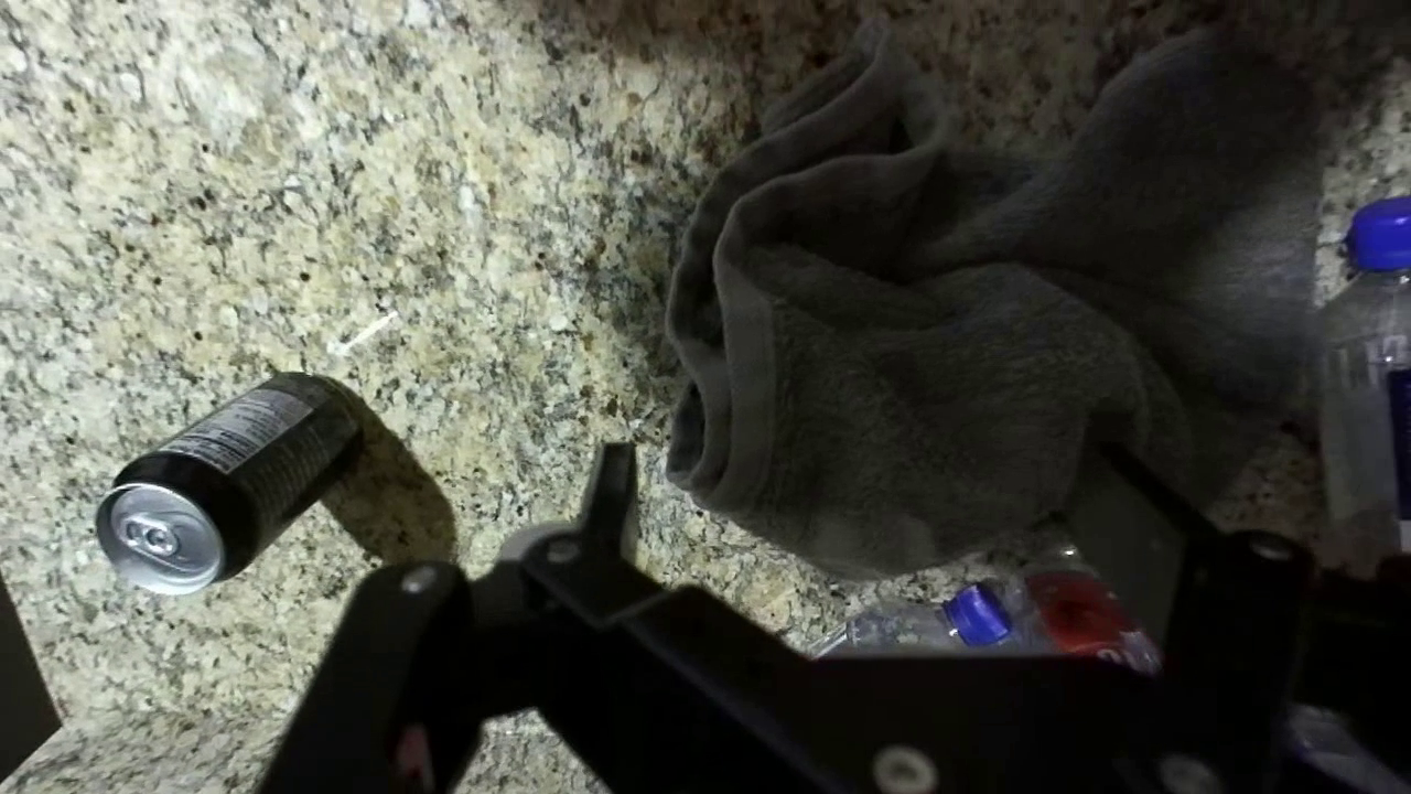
<question>Does the dark can stretch wider than 9 cm?
(A) Yes
(B) No</question>
<answer>(B) No</answer>
